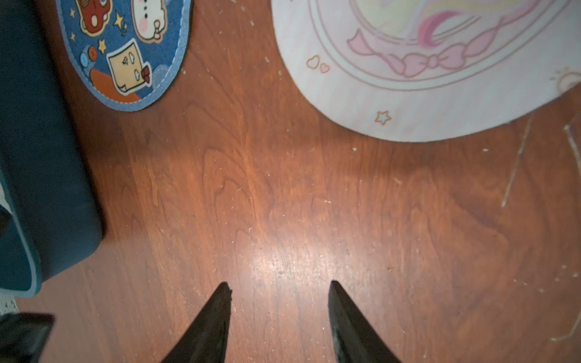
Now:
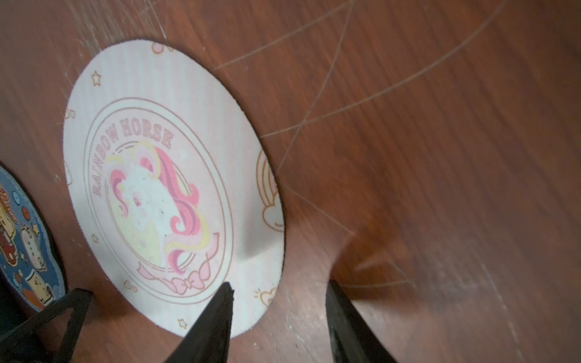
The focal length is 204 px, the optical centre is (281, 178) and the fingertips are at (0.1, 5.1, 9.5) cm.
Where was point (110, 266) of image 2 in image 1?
[295, 37]
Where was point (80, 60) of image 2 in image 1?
out of view
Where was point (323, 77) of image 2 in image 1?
out of view
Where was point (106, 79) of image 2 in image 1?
out of view
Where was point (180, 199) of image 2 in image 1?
out of view
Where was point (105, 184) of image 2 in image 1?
out of view
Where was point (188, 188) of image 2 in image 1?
out of view
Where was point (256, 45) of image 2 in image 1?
out of view
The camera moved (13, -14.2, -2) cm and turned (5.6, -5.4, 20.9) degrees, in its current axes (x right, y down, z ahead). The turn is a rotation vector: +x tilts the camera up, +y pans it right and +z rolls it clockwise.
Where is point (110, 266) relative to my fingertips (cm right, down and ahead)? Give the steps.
In image 1: (295, 37)
Lens distortion: small
Corrected for the turn = (295, 37) rotated by (-5.6, 5.4, -20.9) degrees = (268, 65)
Shift in y = 65 − 266 = -201 px
Pixels from centre = 65 − 178 = -113 px
Depth = (focal length × move down − pixels from centre × move ahead) / shift = (204 × (-14.2) − (-113) × (-2)) / (-201) = (-2896.8 − 226) / (-201) = -3122.8 / (-201) = 15.5 cm
Right of the camera ≈ -13.0 cm
Down from the camera ≈ 6.3 cm
Offset = (right, down, depth) − fingertips = (-13.0, 6.3, 15.5) − (0.1, 5.1, 9.5) = (-13.1, 1.2, 6.0) cm
Would closing now pinch that exact spot? no
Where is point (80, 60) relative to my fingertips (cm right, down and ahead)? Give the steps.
In image 1: out of view, so can't triangulate
Depth ≈ 12.2 cm
Right of the camera ≈ -12.1 cm
Down from the camera ≈ -6.6 cm
Offset = (right, down, depth) − fingertips = (-12.1, -6.6, 12.2) − (0.1, 5.1, 9.5) = (-12.2, -11.7, 2.7) cm
Would closing now pinch that exact spot? no
